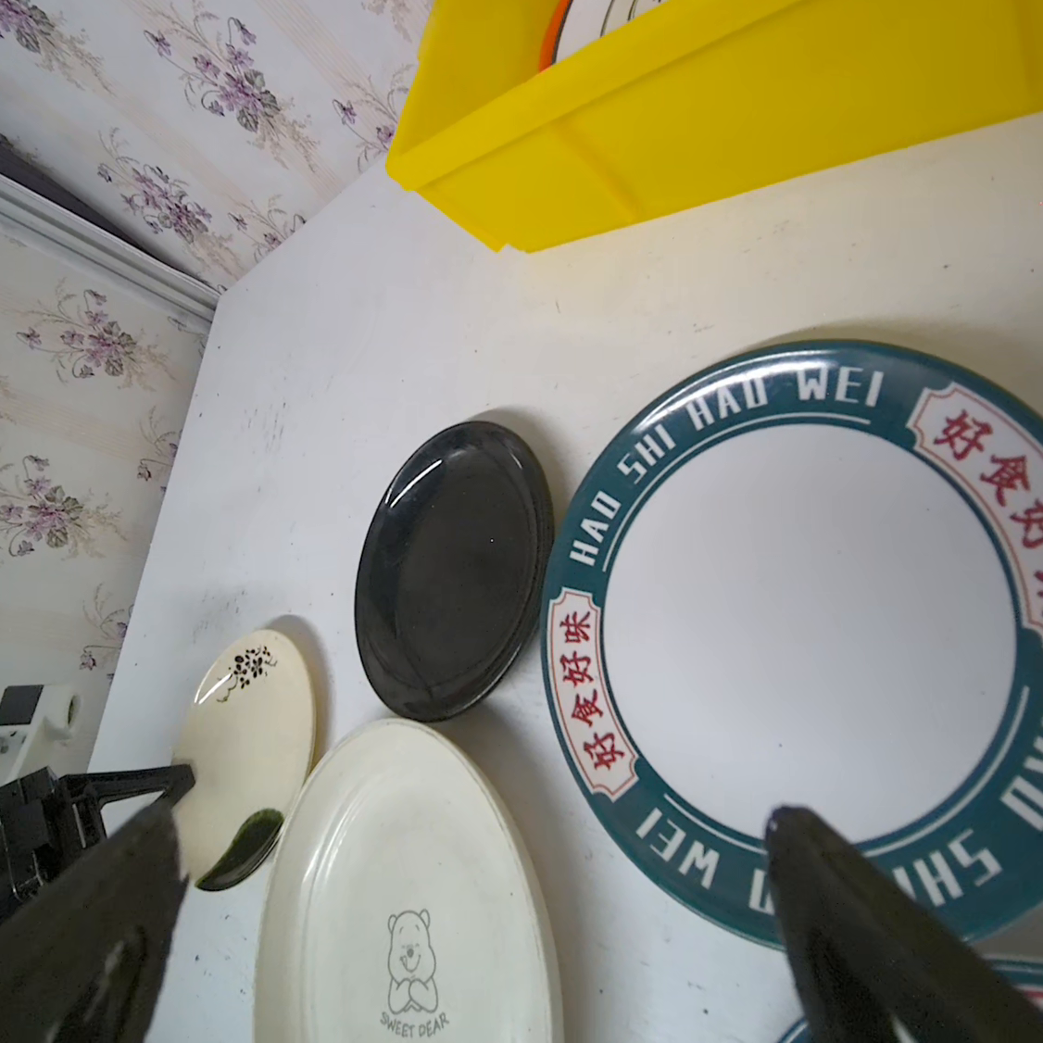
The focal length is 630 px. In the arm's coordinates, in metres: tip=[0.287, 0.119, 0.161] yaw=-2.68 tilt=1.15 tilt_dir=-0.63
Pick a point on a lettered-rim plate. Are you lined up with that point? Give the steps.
Lettered-rim plate: pixel (984, 855)
Where the gripper would land if lowered straight down: (816, 829)
Offset right in the picture ~ 0.042 m
Offset up in the picture ~ -0.005 m
Picture right, in the arm's axes = (cos(yaw), sin(yaw)) = (cos(-2.68), sin(-2.68)) = (-0.895, -0.445)
Picture up, in the arm's axes = (-sin(yaw), cos(yaw)) = (0.445, -0.895)
Move = offset right * picture right + offset up * picture up = 0.042 * (-0.895, -0.445) + (-0.005) * (0.445, -0.895) = (-0.040, -0.014) m
Goal = tip + move = (0.287, 0.119) + (-0.040, -0.014) = (0.247, 0.105) m
Length of the move = sqrt((-0.040)**2 + (-0.014)**2) = 0.042 m
Lined up (within 0.02 m)? 0.042 >= 0.02, so no
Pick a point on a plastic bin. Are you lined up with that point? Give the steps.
Plastic bin: pixel (854, 44)
Where the gripper would land if lowered straight down: (816, 829)
Offset right in the picture ~ 0.082 m
Offset up in the picture ~ 0.207 m
Picture right, in the arm's axes = (cos(yaw), sin(yaw)) = (cos(-2.68), sin(-2.68)) = (-0.895, -0.445)
Picture up, in the arm's axes = (-sin(yaw), cos(yaw)) = (0.445, -0.895)
Move = offset right * picture right + offset up * picture up = 0.082 * (-0.895, -0.445) + 0.207 * (0.445, -0.895) = (0.019, -0.222) m
Goal = tip + move = (0.287, 0.119) + (0.019, -0.222) = (0.306, -0.103) m
Length of the move = sqrt(0.019**2 + (-0.222)**2) = 0.223 m
Lined up (within 0.02 m)? 0.223 >= 0.02, so no
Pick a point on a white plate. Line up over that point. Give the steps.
White plate: pixel (403, 936)
Where the gripper would land if lowered straight down: (816, 829)
Offset right in the picture ~ -0.191 m
Offset up in the picture ~ -0.041 m
Picture right, in the arm's axes = (cos(yaw), sin(yaw)) = (cos(-2.68), sin(-2.68)) = (-0.895, -0.445)
Picture up, in the arm's axes = (-sin(yaw), cos(yaw)) = (0.445, -0.895)
Move = offset right * picture right + offset up * picture up = -0.191 * (-0.895, -0.445) + (-0.041) * (0.445, -0.895) = (0.153, 0.122) m
Goal = tip + move = (0.287, 0.119) + (0.153, 0.122) = (0.440, 0.241) m
Length of the move = sqrt(0.153**2 + 0.122**2) = 0.196 m
Already lined up (within 0.02 m)? 0.196 >= 0.02, so no
